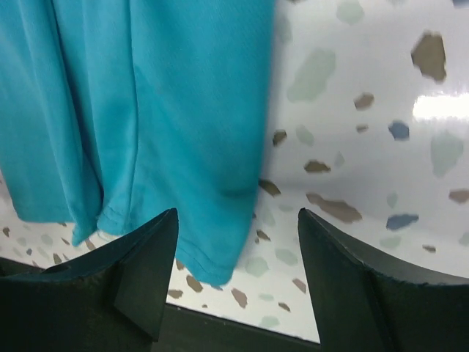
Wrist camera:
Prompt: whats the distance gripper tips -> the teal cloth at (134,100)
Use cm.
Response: ~8.8 centimeters.

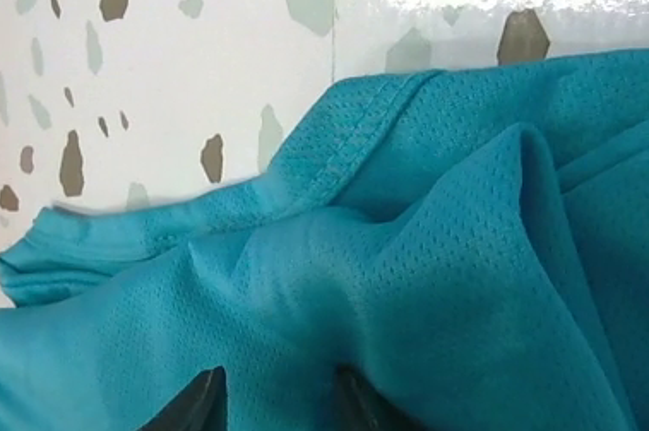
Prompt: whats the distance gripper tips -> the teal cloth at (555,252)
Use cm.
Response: ~7.3 centimeters.

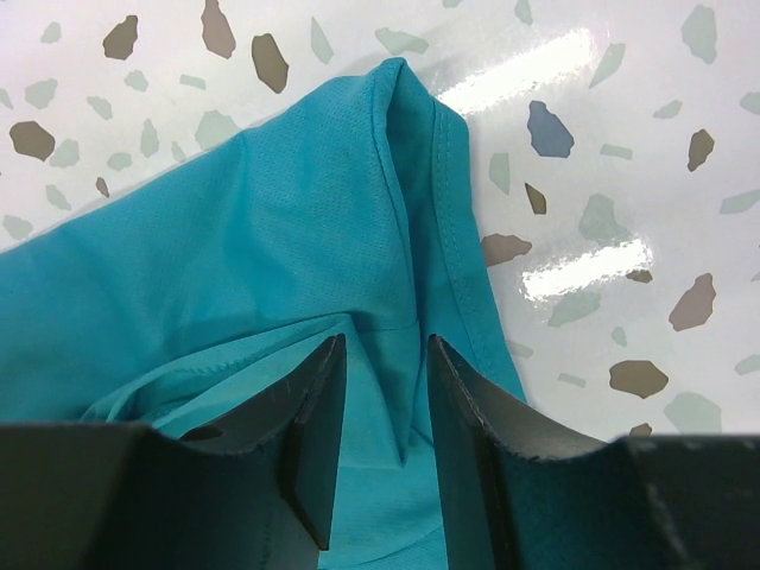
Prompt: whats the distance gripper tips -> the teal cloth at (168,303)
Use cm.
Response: ~10.5 centimeters.

